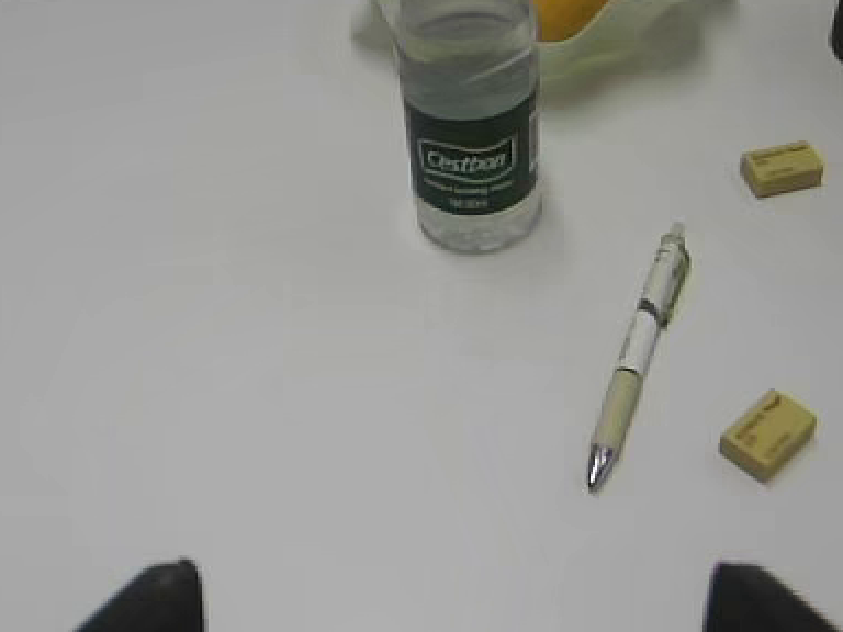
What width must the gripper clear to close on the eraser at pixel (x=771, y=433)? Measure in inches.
around 0.9 inches

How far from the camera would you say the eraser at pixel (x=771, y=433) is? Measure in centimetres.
around 39.2 centimetres

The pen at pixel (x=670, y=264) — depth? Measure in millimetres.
around 463 millimetres

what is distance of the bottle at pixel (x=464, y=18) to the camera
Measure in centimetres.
around 40.8 centimetres

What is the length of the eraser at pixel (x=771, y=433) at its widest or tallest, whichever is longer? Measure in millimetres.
around 33 millimetres

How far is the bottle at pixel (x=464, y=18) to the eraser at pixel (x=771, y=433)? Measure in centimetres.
around 19.2 centimetres

